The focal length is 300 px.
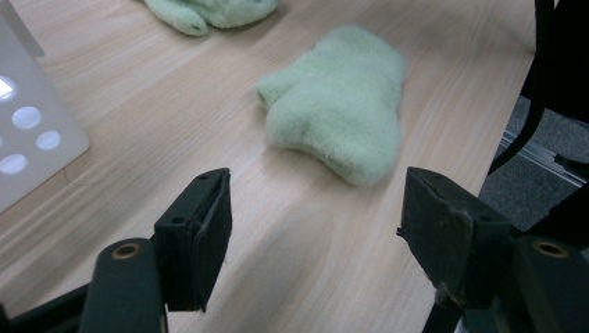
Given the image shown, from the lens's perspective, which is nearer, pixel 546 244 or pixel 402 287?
pixel 546 244

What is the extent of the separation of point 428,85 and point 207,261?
20.0 cm

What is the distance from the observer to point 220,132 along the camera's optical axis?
0.551 feet

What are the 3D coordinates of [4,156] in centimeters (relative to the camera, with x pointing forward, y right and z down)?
(11.5, -11.1, -0.4)

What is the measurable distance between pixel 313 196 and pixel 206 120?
0.244ft

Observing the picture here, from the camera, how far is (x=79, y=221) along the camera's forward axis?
13.3 centimetres

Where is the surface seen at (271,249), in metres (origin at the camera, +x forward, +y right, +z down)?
(0.139, -0.011, 0.038)

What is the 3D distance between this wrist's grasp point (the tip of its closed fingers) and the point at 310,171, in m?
0.050

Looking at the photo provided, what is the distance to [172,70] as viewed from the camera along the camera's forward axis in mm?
187

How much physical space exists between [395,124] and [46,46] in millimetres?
214

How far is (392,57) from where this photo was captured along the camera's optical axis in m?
0.200

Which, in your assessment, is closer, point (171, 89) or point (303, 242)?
point (303, 242)

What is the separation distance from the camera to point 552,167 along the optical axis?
1.010 meters

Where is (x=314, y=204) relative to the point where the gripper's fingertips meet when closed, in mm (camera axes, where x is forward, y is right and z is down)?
(40, 1, 12)

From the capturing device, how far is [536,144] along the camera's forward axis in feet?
3.455

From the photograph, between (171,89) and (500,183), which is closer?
(171,89)

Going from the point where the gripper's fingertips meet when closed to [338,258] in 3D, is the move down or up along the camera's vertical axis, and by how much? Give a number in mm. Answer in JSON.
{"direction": "down", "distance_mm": 36}

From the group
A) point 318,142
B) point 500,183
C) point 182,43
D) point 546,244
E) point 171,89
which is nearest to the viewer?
point 546,244

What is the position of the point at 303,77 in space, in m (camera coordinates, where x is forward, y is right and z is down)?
(0.176, 0.005, -0.052)

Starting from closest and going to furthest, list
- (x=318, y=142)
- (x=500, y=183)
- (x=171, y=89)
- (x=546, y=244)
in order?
(x=546, y=244), (x=318, y=142), (x=171, y=89), (x=500, y=183)

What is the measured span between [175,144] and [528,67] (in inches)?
10.85

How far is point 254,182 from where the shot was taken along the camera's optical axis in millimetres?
155

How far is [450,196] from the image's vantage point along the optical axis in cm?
7.8

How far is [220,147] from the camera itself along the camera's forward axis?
163mm

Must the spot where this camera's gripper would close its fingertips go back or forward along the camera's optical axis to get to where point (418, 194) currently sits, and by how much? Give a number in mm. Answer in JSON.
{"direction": "back", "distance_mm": 23}

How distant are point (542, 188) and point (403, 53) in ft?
3.423

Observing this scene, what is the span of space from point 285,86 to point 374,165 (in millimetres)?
67
